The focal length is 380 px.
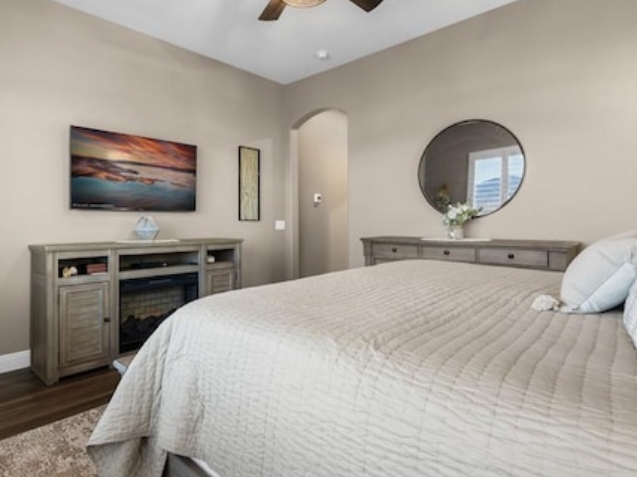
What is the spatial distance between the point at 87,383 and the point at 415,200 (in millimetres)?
3164

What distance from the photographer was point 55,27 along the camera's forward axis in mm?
2713

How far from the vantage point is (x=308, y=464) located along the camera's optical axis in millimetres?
869

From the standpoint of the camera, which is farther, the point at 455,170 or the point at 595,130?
the point at 455,170

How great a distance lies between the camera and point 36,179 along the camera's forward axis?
8.81 ft

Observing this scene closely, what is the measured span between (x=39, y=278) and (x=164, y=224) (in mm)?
1235

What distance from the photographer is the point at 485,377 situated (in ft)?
2.54

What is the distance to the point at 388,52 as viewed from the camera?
153 inches

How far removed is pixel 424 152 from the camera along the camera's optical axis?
147 inches

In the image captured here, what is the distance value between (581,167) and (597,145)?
0.18 m

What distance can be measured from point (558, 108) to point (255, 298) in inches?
117

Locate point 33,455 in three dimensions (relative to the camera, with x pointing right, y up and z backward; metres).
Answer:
(-1.33, -1.00, -1.67)

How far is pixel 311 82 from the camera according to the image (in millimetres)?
4529

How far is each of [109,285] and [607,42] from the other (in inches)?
159

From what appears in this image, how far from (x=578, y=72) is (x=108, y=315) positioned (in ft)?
13.0

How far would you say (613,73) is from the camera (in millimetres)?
2860

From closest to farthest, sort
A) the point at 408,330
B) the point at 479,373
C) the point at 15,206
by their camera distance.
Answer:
the point at 479,373 < the point at 408,330 < the point at 15,206

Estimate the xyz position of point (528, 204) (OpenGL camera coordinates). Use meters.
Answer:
(1.67, 0.29, -3.24)

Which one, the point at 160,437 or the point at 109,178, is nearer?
the point at 160,437

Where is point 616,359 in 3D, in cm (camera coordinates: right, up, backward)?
(62, -25, -89)

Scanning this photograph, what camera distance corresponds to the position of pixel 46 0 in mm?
2651

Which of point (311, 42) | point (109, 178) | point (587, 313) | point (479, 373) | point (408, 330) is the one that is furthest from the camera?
point (311, 42)

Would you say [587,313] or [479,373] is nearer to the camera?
[479,373]
